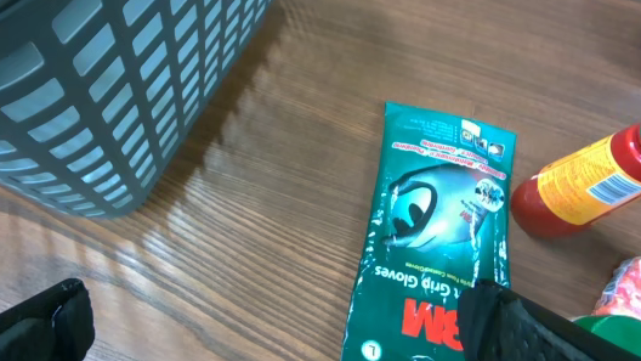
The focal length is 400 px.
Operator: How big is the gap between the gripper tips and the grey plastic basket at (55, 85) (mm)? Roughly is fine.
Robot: About 138 mm straight-line.
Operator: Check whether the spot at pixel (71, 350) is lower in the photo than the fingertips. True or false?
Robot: True.
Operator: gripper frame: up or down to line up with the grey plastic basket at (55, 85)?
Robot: The gripper should go up.
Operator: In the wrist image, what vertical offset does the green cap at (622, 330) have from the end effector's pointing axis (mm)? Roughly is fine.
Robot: Moving 149 mm down aligns it.
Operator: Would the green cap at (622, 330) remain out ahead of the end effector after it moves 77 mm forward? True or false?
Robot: true
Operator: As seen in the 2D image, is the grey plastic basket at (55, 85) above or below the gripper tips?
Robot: The grey plastic basket at (55, 85) appears above the gripper tips in the 2D image.
